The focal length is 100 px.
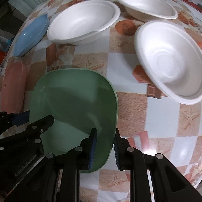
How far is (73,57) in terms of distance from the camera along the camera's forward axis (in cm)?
15.6

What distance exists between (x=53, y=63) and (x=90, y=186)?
0.259 meters

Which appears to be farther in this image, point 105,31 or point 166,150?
point 105,31

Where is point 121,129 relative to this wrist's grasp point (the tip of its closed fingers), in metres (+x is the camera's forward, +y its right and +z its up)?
(0.008, 0.023, 0.002)

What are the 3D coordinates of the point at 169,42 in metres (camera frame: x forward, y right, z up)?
(0.116, 0.121, 0.108)

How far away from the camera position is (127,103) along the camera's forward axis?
5.31 inches

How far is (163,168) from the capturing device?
1.78 inches

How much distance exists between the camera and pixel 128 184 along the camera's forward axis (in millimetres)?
124

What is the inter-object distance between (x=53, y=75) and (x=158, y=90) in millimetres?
165

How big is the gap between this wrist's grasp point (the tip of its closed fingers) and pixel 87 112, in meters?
0.041

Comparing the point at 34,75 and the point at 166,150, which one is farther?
the point at 34,75

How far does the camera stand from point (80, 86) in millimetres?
141

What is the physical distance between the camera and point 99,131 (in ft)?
0.444

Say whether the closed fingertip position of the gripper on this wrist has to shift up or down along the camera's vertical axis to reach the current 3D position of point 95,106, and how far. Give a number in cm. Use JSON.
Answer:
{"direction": "up", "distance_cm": 3.6}

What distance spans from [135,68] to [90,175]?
0.203 meters

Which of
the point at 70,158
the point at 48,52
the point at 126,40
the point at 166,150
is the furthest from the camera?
the point at 48,52

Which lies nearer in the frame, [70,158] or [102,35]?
[70,158]

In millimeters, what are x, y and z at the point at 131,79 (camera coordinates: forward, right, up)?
(136, 45, 33)

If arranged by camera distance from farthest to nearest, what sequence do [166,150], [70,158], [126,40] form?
[126,40] > [166,150] > [70,158]

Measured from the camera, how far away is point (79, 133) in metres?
0.150

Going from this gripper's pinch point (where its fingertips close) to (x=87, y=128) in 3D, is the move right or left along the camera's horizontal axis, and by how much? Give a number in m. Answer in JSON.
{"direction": "left", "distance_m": 0.029}

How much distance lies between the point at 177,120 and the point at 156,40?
0.135 metres

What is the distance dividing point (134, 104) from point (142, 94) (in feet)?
0.062

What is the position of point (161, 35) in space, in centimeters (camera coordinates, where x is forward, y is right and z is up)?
(10.4, 9.6, 10.8)

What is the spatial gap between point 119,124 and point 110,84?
0.198ft

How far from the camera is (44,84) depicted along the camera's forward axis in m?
0.141

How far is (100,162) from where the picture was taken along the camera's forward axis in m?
0.113
